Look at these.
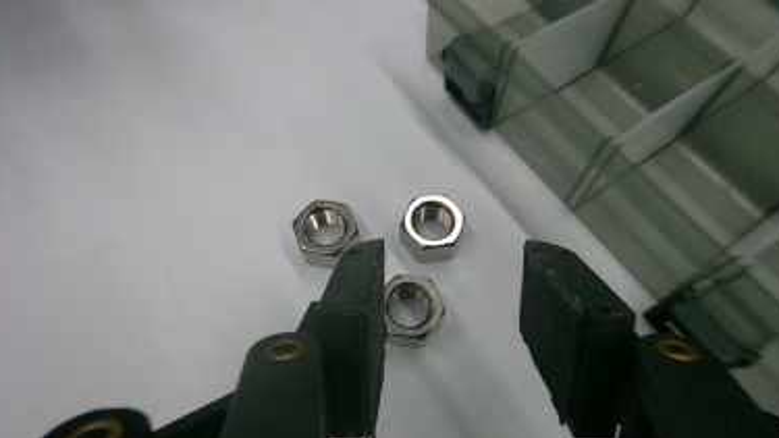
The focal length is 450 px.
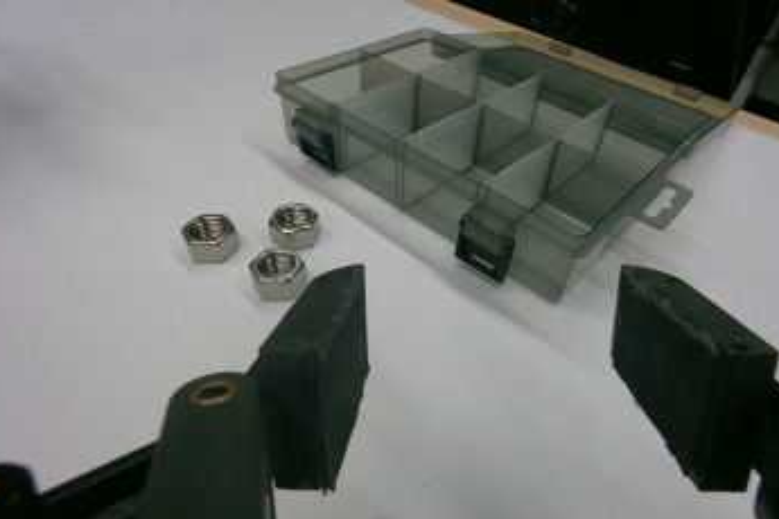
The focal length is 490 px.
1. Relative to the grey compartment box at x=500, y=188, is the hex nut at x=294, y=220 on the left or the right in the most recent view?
Left
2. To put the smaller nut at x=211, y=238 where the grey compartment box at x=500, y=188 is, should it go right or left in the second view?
Right
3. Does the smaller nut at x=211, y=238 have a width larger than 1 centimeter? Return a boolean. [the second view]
True
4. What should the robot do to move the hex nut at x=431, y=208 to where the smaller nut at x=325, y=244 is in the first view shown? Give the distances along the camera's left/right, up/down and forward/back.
Left 3.8 centimeters, then down 1.3 centimeters, then forward 0.0 centimeters
